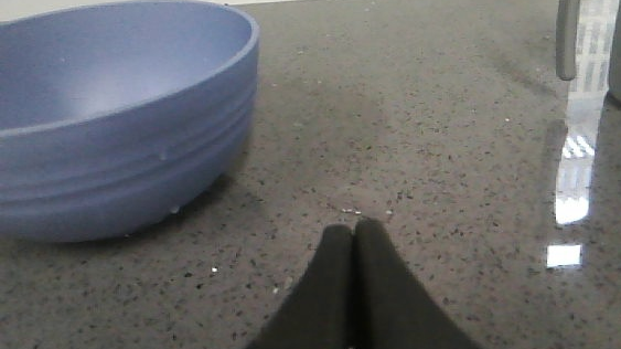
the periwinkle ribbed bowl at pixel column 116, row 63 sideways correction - Left 14 centimeters.
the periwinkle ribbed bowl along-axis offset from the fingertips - 21 centimeters.
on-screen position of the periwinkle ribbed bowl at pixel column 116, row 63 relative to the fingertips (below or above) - Above.
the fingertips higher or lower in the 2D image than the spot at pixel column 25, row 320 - Higher.
